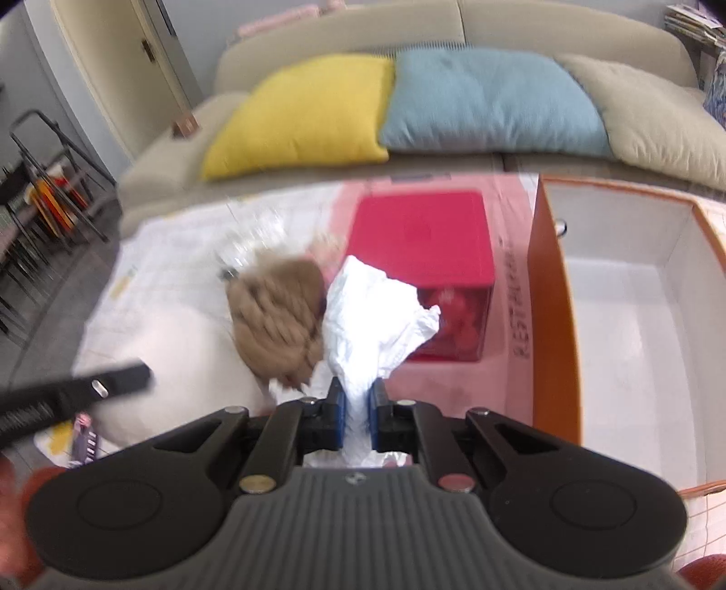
Along the viewing direction, how far away is the spot at column 80, row 182 (centimeters)? A rough figure will do.
Answer: 179
Distance of the spot at column 206, row 46 from the lens (centimeters)? A rough figure will do.
Answer: 114
How far do you reckon the spot at column 629, row 216 is from the spot at column 206, row 46 (centimeters)? A rough figure will do.
Answer: 174
Say the depth of the spot at column 574, row 159. Give it in centimeters. A rough figure will do.
Answer: 48
Which of these two is further from the camera: the spot at column 629, row 216, the spot at column 438, row 280?
Answer: spot at column 629, row 216
Estimate how far from the lens the spot at column 148, row 216 is. Give it in centimeters. A rough figure will do.
Answer: 78
Between the spot at column 438, row 280 and the spot at column 573, row 191, how far is it (centimeters)? A rough figure will do.
Answer: 20
Camera-to-spot at column 573, row 191 range (centimeters)? A rough figure will do.
Answer: 29
